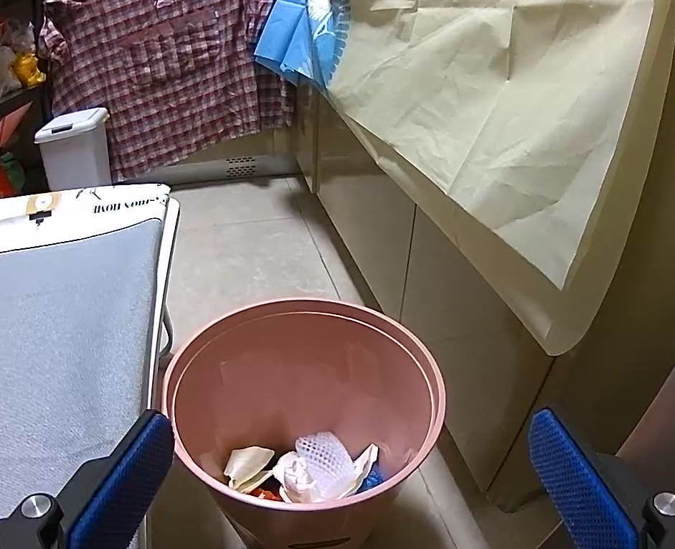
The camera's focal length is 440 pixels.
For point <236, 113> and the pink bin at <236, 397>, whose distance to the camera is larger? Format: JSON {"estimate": "point <236, 113>"}
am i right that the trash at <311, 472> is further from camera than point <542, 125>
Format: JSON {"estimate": true}
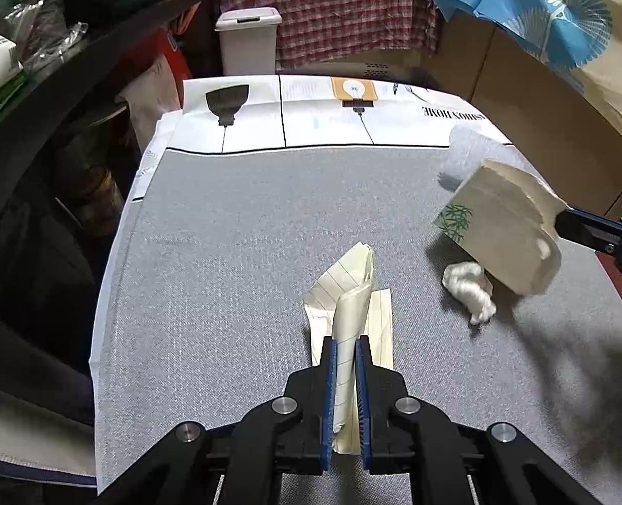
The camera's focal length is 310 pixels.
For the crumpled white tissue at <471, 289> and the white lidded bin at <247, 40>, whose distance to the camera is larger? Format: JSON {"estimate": "white lidded bin"}
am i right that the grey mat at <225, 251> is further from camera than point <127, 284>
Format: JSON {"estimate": true}
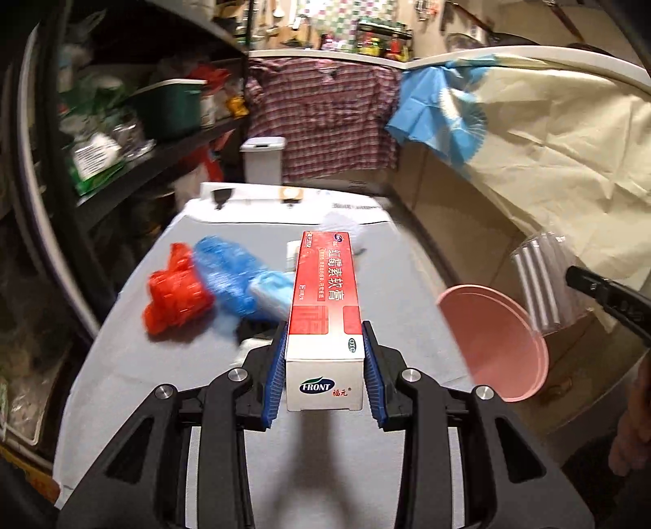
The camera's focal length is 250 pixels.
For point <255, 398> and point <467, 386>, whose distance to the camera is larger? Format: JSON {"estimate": "point <467, 386>"}
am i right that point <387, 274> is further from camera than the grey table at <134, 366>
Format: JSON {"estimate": true}
